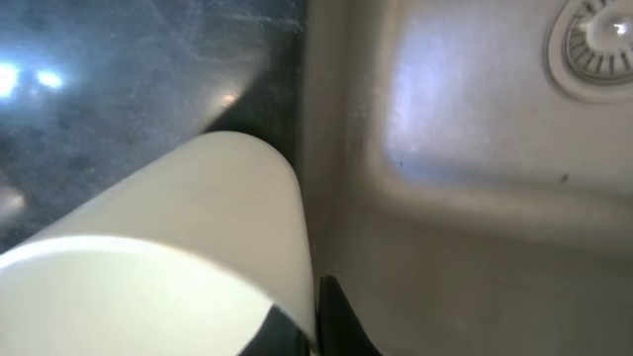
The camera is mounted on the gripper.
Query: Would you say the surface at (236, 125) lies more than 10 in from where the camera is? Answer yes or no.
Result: no
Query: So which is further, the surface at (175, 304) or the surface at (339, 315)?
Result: the surface at (175, 304)
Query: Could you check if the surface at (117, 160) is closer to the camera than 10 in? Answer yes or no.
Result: yes
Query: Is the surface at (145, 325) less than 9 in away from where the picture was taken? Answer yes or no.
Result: yes
